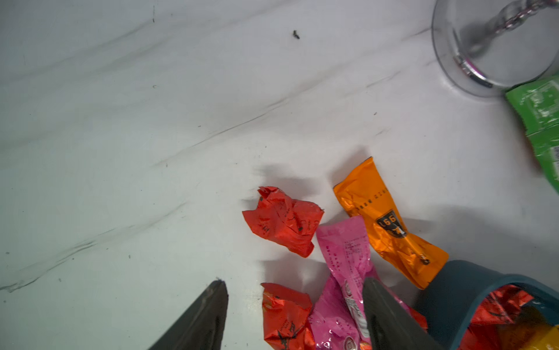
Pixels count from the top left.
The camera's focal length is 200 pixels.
Q: The gripper needs to line up with the orange sachet seen at (364, 196); what side-to-side move does that take (inches)? Round it. Digits only. Count left as positive.
A: -3
Q: What distance is the red sachet seen at (284, 220) from the robot's fingertips (inches)? Round it. Digits only.
A: 3
Q: Where along the depth axis is the orange sachet seen at (364, 196), counting from the camera (inches)? Round it. Digits only.
A: 8
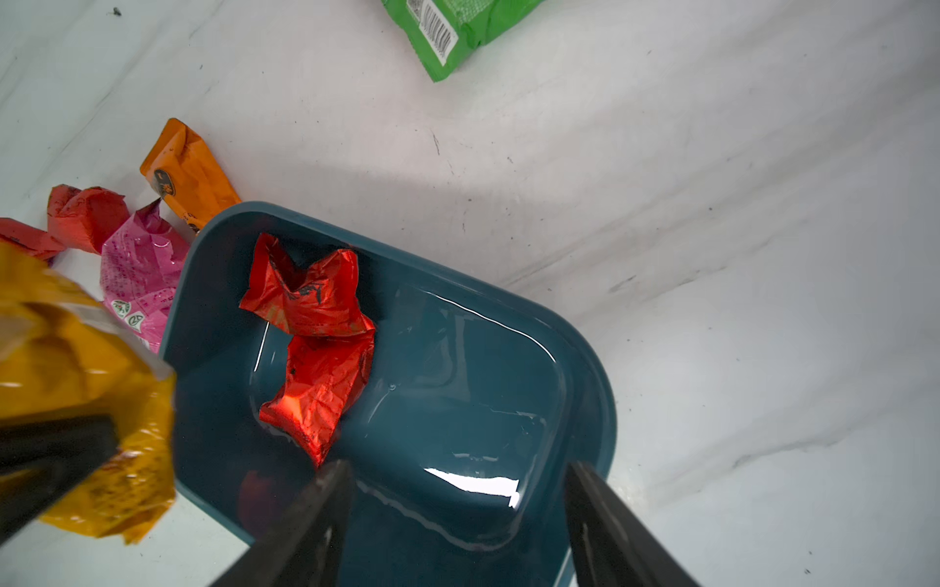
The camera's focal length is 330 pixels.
Q: The gripper needs to line up with the red bag seen at (328, 363); what side-to-side move does that take (inches)? Round it. Digits only. Use signs: + is left.
A: 3
Q: What distance is the red sachet seen at (89, 213) from the robot's fingertips (inches)? Round it. Digits only.
A: 14
Q: Where along the depth axis is the red bag seen at (328, 363), counting from the camera (inches)? Round it. Digits only.
A: 8
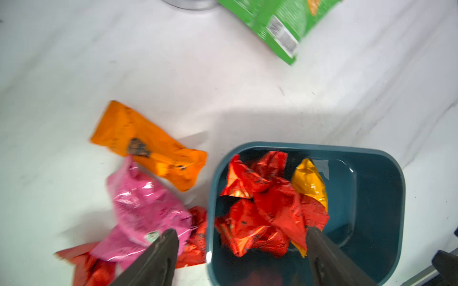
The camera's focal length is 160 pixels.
Q: The gripper needs to line up with the green snack packet; what side-to-side move does that take (inches)? Round it. Digits only. Use signs: + is left.
A: -2
Q: What distance is the red sachet seen at (193, 255) from the robot's fingertips (inches)? Round it. Digits only.
A: 5
Q: Where along the depth axis is the green snack packet, counting from the camera (inches)? Round it. Digits only.
A: 7
